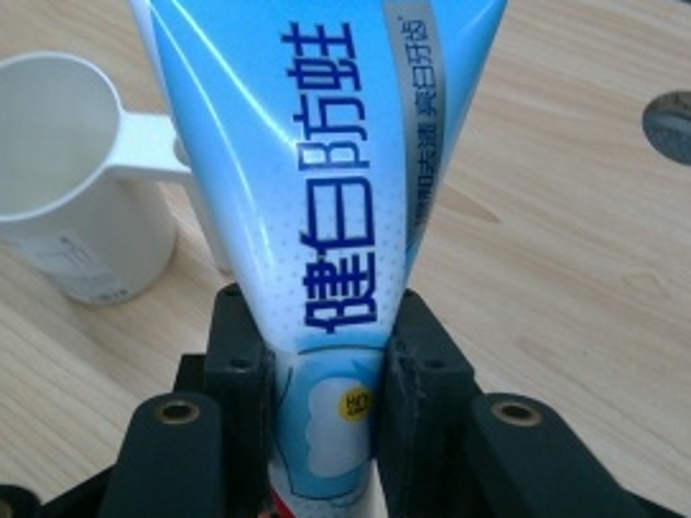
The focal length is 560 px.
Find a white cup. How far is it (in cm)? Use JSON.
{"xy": [49, 162], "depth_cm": 26.1}
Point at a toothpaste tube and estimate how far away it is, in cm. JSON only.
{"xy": [320, 75], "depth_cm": 7.5}
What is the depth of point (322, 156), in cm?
7.5
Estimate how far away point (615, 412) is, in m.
0.24
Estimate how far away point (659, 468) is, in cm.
23.4
